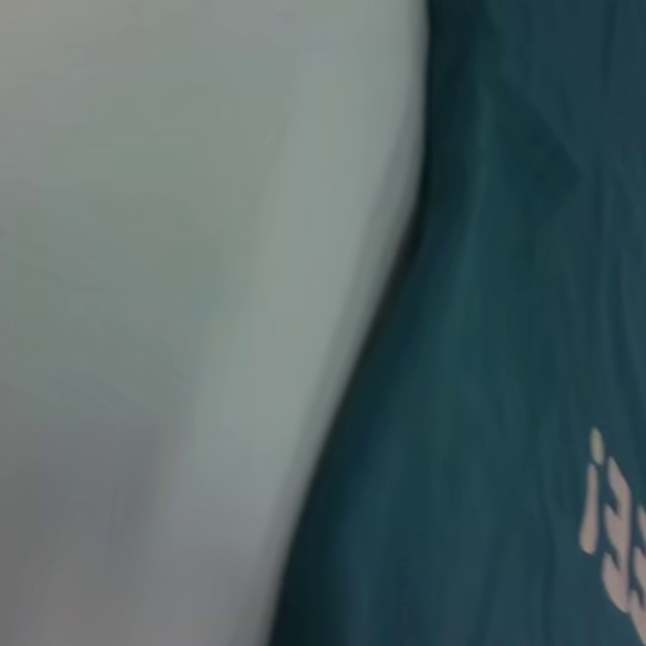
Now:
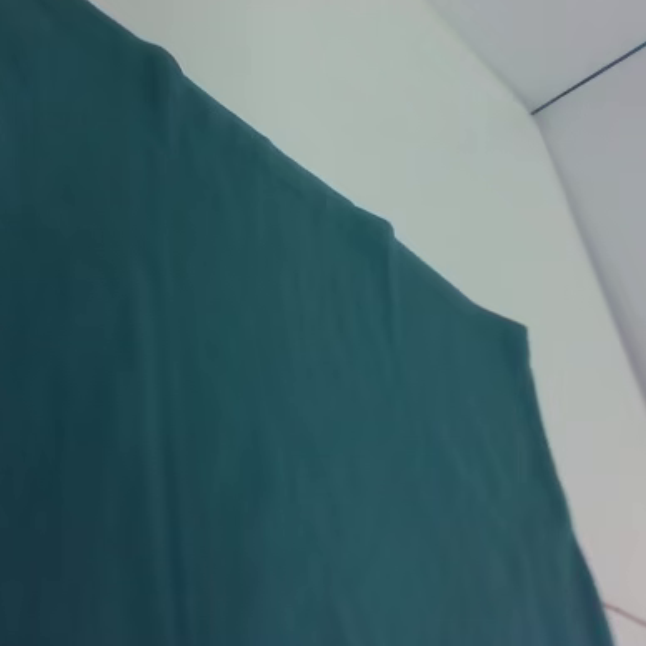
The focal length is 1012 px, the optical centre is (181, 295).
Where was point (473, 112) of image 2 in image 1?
out of view
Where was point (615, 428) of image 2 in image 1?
out of view
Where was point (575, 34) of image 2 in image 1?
out of view
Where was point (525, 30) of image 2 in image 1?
out of view
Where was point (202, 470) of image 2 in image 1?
[615, 224]
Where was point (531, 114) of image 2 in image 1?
out of view
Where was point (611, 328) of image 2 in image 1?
out of view
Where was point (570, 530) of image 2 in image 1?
out of view
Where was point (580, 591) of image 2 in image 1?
out of view
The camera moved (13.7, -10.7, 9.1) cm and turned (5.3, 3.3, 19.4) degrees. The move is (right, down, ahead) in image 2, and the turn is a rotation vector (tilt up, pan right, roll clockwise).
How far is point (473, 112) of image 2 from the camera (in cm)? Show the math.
Match in image 1: out of view, so can't triangulate
Depth ≈ 86.6 cm
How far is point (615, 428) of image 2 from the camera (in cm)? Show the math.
Match in image 1: out of view, so can't triangulate
Depth ≈ 75.9 cm
